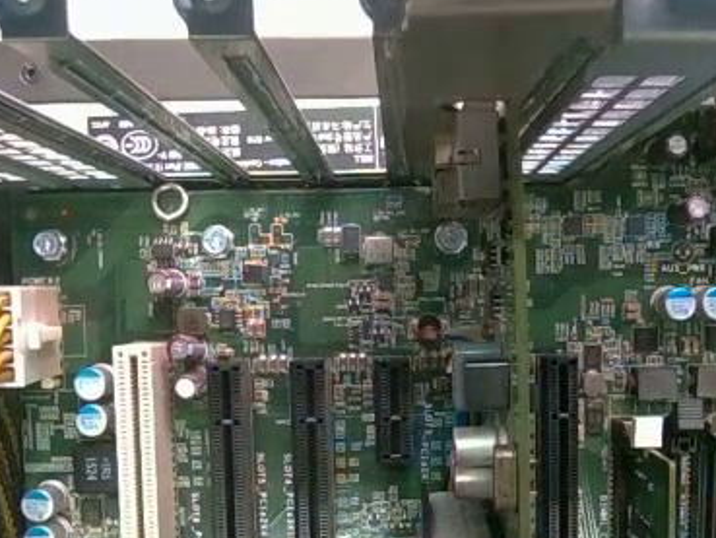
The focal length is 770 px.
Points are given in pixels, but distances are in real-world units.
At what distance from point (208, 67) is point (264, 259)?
0.095 meters

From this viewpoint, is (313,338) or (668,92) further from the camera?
(313,338)

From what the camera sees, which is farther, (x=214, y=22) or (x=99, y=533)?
(x=99, y=533)

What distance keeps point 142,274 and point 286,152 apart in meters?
0.060

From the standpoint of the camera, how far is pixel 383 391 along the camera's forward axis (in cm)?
18.5

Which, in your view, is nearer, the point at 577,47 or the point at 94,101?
the point at 577,47

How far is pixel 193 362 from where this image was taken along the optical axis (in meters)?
0.191

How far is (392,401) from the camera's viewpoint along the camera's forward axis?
186 mm

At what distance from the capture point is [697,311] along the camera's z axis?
0.604 ft

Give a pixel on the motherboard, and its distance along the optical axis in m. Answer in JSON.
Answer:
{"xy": [325, 282], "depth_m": 0.194}

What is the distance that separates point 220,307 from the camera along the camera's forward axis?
7.69 inches

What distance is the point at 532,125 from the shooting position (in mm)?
133

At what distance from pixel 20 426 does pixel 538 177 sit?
14.4 centimetres

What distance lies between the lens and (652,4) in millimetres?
84

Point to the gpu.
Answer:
(520,362)

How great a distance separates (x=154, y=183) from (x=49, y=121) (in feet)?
0.199

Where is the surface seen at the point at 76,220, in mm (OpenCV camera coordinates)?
(-70, -12, 198)

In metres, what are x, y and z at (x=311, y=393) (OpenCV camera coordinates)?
(-0.011, 0.031, 0.188)

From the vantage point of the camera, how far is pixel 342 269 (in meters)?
0.194
